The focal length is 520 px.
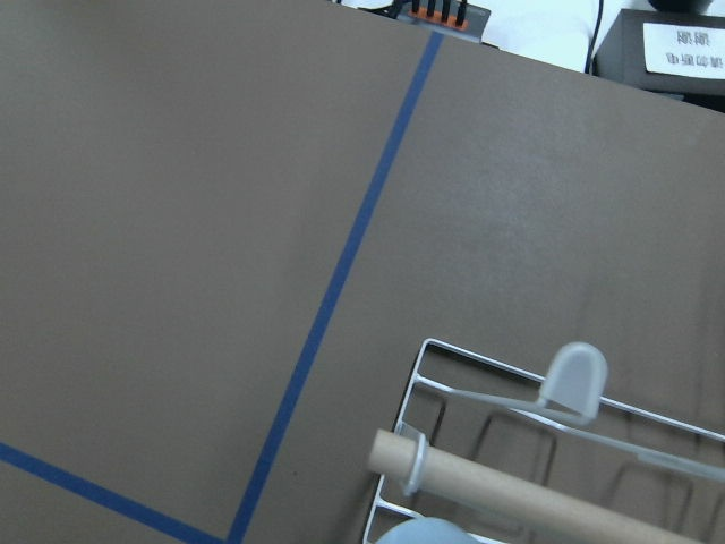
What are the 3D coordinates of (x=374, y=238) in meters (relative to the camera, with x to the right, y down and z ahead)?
(0.008, -0.023, 0.373)

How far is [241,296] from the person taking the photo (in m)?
0.365

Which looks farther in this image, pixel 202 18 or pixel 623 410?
pixel 202 18

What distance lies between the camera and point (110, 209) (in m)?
0.386

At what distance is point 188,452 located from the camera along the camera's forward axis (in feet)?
1.110

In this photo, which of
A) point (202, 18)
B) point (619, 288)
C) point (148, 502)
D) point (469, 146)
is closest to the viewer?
point (148, 502)

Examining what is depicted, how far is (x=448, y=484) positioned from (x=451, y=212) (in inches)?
9.38

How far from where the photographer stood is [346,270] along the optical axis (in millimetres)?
367

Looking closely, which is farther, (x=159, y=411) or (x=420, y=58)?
(x=420, y=58)

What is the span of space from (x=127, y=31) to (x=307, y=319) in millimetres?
284

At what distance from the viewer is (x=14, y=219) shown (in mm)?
386

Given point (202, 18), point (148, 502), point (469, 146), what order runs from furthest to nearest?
point (202, 18)
point (469, 146)
point (148, 502)

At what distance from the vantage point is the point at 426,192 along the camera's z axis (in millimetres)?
381

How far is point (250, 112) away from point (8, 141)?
0.621ft

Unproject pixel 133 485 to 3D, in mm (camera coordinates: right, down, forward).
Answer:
(-147, 138, 334)

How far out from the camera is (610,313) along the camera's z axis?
35.3 cm

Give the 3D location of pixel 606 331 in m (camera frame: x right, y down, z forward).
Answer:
(0.162, 0.041, 0.350)

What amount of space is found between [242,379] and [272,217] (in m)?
0.116

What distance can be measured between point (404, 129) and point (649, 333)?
0.222 metres

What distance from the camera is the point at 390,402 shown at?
342 millimetres

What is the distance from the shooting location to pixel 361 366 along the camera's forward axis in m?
0.349

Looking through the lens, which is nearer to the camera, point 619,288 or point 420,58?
point 619,288

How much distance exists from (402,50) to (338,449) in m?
0.302
